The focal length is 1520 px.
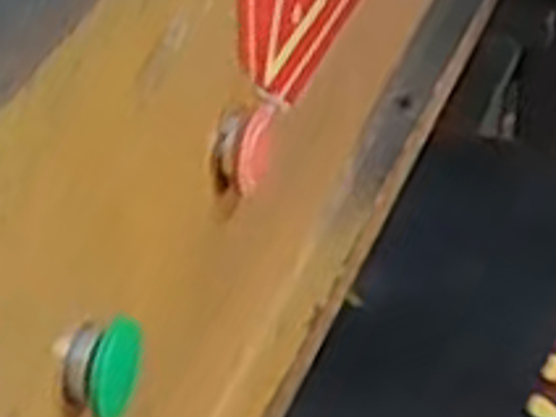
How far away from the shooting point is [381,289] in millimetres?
916

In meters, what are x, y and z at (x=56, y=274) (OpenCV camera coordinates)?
(-0.076, 0.022, 0.514)

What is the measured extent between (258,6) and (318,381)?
247mm

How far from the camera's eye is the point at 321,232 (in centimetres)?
79.9

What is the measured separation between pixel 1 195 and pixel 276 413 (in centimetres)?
30.5

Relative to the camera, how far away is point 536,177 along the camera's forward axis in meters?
1.061

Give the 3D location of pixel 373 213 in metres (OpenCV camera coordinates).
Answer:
(0.053, 0.003, 0.849)

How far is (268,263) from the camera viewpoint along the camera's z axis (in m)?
0.750

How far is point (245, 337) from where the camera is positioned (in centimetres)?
72.8

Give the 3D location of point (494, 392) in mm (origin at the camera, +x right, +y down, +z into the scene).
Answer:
(120, 103, 856)

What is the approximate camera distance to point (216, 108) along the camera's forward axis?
645mm

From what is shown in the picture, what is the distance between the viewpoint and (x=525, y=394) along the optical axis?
863 millimetres

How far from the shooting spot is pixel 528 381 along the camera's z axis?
0.871 meters

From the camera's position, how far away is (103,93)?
1.739 ft

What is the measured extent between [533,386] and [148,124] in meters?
0.374
